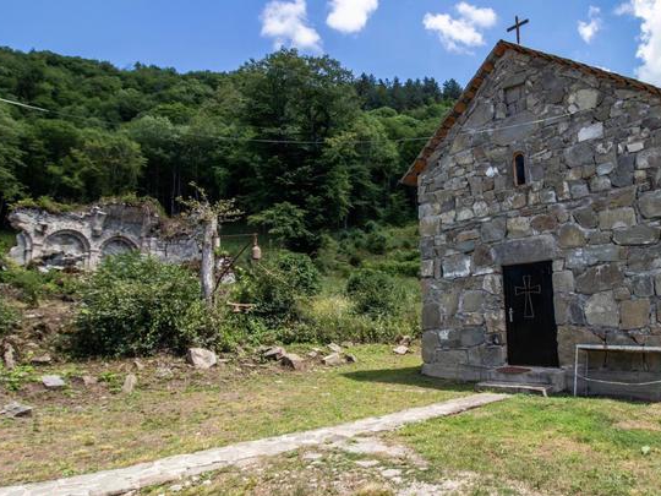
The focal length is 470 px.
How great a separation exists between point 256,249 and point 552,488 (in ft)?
32.1

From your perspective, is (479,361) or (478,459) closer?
(478,459)

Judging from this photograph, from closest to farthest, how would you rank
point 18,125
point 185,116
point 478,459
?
point 478,459 → point 18,125 → point 185,116

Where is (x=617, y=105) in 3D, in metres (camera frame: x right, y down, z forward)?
(4.62, -2.29, 7.38)

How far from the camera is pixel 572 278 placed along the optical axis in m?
7.53

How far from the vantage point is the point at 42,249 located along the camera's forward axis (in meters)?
24.9

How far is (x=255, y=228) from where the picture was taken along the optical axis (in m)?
34.3

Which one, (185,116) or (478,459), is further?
(185,116)

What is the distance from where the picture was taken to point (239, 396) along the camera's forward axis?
25.6ft

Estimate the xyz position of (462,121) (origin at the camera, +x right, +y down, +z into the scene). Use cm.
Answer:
(267, -255, 937)

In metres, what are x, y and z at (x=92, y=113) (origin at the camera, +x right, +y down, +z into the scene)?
(-23.46, -13.29, 47.06)

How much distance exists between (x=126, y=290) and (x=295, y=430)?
6574mm

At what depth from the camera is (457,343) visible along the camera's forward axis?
29.3 ft

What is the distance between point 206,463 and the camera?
14.1 ft

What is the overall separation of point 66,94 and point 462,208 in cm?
5142

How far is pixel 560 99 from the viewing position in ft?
26.4

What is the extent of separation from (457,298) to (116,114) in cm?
4838

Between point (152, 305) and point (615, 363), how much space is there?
8.95 metres

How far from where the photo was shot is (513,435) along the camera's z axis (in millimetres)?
4815

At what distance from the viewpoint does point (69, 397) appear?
7.62 metres

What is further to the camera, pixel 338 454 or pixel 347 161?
pixel 347 161

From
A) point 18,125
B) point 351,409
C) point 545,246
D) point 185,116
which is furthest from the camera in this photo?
point 185,116

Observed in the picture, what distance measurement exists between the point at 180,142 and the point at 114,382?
1444 inches
